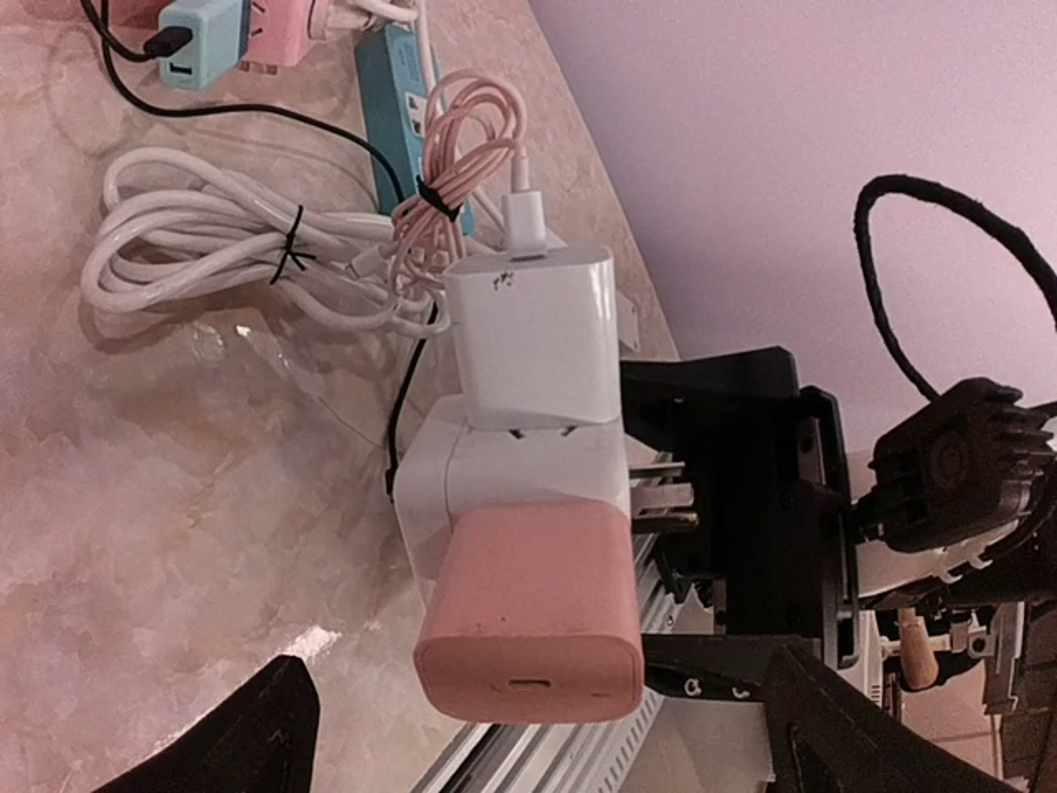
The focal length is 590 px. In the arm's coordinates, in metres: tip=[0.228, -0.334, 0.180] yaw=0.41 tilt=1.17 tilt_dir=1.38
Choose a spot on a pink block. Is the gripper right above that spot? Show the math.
Pink block: pixel (530, 640)
Going straight down, the gripper lands at: (530, 686)
Offset right in the picture ≈ -0.003 m
Offset up in the picture ≈ 0.008 m
Picture right, in the arm's axes = (cos(yaw), sin(yaw)) = (cos(0.41), sin(0.41)) = (0.917, 0.399)
Picture up, in the arm's axes = (-sin(yaw), cos(yaw)) = (-0.399, 0.917)
Move = offset right × picture right + offset up × picture up = -0.003 × (0.917, 0.399) + 0.008 × (-0.399, 0.917) = (-0.006, 0.006) m
Target = tip + move = (0.228, -0.334) + (-0.006, 0.006) = (0.222, -0.328) m
Length of the move = √((-0.006)² + 0.006²) = 0.008 m
Lined up (within 0.02 m)? 0.008 < 0.02, so yes
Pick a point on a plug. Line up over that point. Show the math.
Plug: pixel (218, 23)
Going straight down, the gripper lands at: (530, 686)
Offset right in the picture ≈ -0.076 m
Offset up in the picture ≈ 0.231 m
Picture right, in the arm's axes = (cos(yaw), sin(yaw)) = (cos(0.41), sin(0.41)) = (0.917, 0.399)
Picture up, in the arm's axes = (-sin(yaw), cos(yaw)) = (-0.399, 0.917)
Move = offset right × picture right + offset up × picture up = -0.076 × (0.917, 0.399) + 0.231 × (-0.399, 0.917) = (-0.162, 0.182) m
Target = tip + move = (0.228, -0.334) + (-0.162, 0.182) = (0.066, -0.152) m
Length of the move = √((-0.162)² + 0.182²) = 0.244 m
Lined up before the move (within 0.02 m)? 0.244 ≥ 0.02, so no
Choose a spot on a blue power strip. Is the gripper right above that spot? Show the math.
Blue power strip: pixel (387, 56)
Going straight down, the gripper lands at: (530, 686)
Offset right in the picture ≈ 0.031 m (measured in the arm's xy plane; from this camera angle, the point appears left of the landing spot)
Offset up in the picture ≈ 0.341 m
Picture right, in the arm's axes = (cos(yaw), sin(yaw)) = (cos(0.41), sin(0.41)) = (0.917, 0.399)
Picture up, in the arm's axes = (-sin(yaw), cos(yaw)) = (-0.399, 0.917)
Move = offset right × picture right + offset up × picture up = 0.031 × (0.917, 0.399) + 0.341 × (-0.399, 0.917) = (-0.108, 0.325) m
Target = tip + move = (0.228, -0.334) + (-0.108, 0.325) = (0.120, -0.009) m
Length of the move = √((-0.108)² + 0.325²) = 0.342 m
Lined up (within 0.02 m)? 0.342 ≥ 0.02, so no
